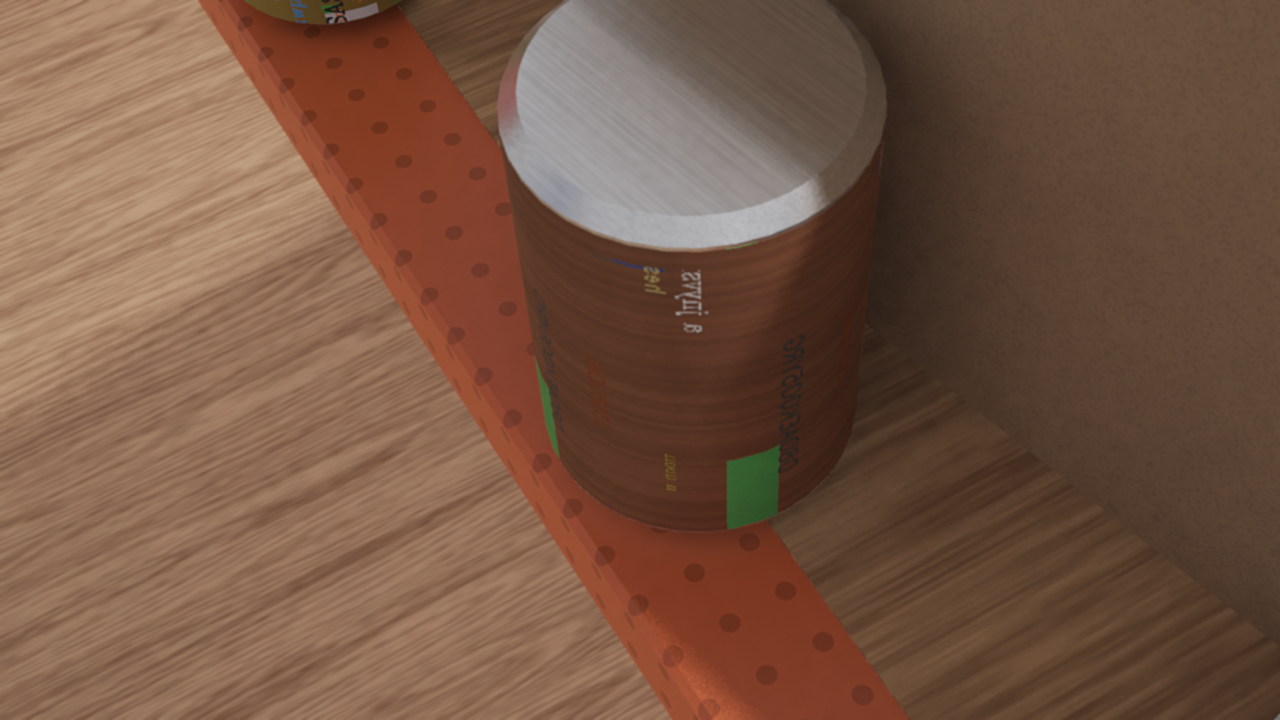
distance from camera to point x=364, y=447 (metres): 1.440
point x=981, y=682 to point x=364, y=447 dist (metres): 1.111
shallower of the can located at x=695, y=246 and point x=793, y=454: can located at x=695, y=246
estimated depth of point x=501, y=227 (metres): 0.453
